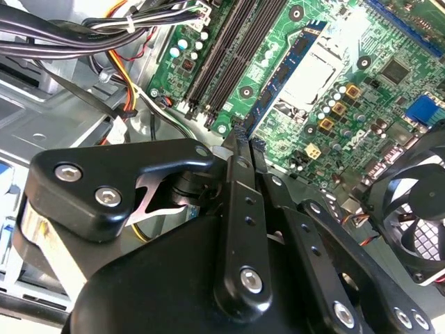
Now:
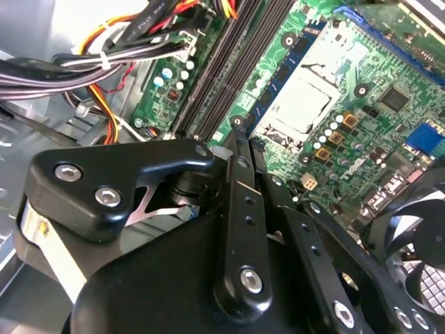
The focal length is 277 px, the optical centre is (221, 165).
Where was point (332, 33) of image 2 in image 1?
[337, 6]
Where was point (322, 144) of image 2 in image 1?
[326, 114]
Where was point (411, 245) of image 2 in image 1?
[407, 206]
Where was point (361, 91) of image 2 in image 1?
[363, 63]
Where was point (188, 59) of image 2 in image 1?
[203, 30]
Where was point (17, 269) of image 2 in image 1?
hidden
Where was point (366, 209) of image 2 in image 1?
[367, 180]
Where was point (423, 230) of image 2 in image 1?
[418, 189]
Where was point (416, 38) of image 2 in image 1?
[415, 5]
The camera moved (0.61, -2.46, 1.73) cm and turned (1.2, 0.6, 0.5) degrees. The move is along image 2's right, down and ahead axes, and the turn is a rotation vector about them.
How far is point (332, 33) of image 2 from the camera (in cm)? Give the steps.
Match in image 1: (337, 6)
Lens distortion: small
With the camera's turn undone = (337, 6) rotated by (-1.2, -0.6, -0.5) degrees = (331, 13)
Disparity in y = 13 - 33 = -20 px
Pixels from centre = 13 - 165 = -152 px
Depth = (focal length · move down - pixels from centre · move ahead) / disparity = (277 · (-2.46) - (-152) · 1.73) / (-20) = (-681.42 - (-262.96)) / (-20) = -418.46 / (-20) = 20.9 cm
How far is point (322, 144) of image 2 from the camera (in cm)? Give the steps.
Match in image 1: (326, 114)
Lens distortion: small
With the camera's turn undone = (326, 114) rotated by (-1.2, -0.6, -0.5) degrees = (322, 119)
Disparity in y = 119 - 144 = -25 px
Pixels from centre = 119 - 165 = -46 px
Depth = (focal length · move down - pixels from centre · move ahead) / disparity = (277 · (-2.46) - (-46) · 1.73) / (-25) = (-681.42 - (-79.58)) / (-25) = -601.84 / (-25) = 24.1 cm
